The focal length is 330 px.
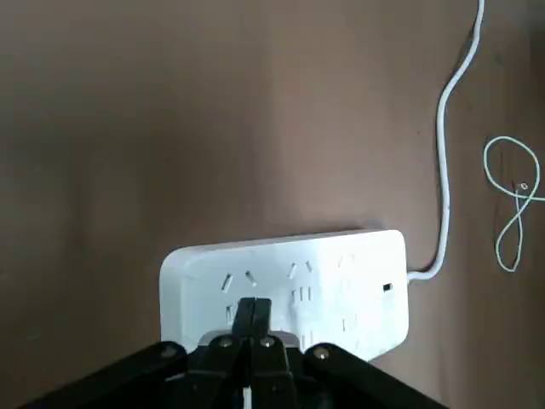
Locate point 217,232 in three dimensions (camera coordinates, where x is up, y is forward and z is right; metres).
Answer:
(-0.013, 0.184, -0.031)

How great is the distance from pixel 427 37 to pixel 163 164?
34.4cm

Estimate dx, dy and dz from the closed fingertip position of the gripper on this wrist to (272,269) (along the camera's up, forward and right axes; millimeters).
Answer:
(20, 14, 7)

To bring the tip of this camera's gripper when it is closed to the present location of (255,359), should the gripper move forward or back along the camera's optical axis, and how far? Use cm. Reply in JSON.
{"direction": "back", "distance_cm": 5.6}

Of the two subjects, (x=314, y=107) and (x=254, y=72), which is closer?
(x=254, y=72)

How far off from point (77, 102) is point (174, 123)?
0.147 feet

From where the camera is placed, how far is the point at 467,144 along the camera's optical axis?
0.42 meters

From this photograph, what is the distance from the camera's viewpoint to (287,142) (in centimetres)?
22.1

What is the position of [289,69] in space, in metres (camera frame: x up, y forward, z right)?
(0.096, 0.226, 0.011)

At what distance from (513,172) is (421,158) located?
30.8cm

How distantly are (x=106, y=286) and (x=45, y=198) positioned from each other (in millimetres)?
45

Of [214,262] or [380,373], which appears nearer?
[380,373]

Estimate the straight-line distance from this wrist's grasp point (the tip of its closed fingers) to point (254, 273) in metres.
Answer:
0.02

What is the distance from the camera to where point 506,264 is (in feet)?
1.59

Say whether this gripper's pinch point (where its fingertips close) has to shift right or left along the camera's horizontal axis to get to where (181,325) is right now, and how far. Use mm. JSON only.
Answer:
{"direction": "left", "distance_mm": 31}

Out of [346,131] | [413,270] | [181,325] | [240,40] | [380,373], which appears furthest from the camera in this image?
[413,270]

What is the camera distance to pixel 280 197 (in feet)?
0.70

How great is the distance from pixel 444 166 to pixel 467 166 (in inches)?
3.26

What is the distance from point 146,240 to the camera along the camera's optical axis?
159 millimetres

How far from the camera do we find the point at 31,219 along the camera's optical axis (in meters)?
0.13

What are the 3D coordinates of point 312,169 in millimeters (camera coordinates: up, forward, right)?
(28, 235, 28)

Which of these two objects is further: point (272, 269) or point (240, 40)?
point (240, 40)

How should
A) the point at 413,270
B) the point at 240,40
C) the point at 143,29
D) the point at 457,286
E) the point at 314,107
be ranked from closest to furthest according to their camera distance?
the point at 143,29, the point at 240,40, the point at 314,107, the point at 413,270, the point at 457,286

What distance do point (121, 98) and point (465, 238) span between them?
1.302ft

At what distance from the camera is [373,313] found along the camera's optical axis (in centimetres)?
22.2

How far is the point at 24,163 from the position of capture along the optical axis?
0.427 ft

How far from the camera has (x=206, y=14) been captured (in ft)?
0.61
